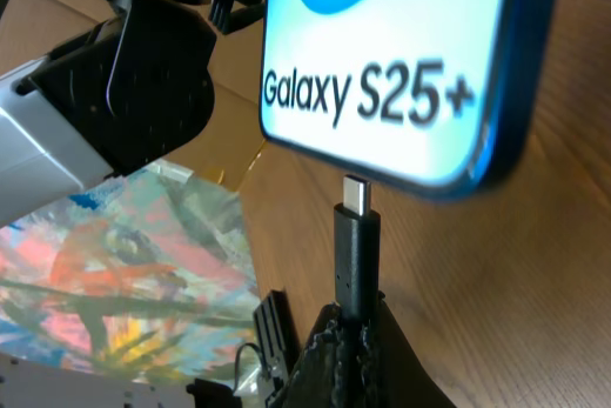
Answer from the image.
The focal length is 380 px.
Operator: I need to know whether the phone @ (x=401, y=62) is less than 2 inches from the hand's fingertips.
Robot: no
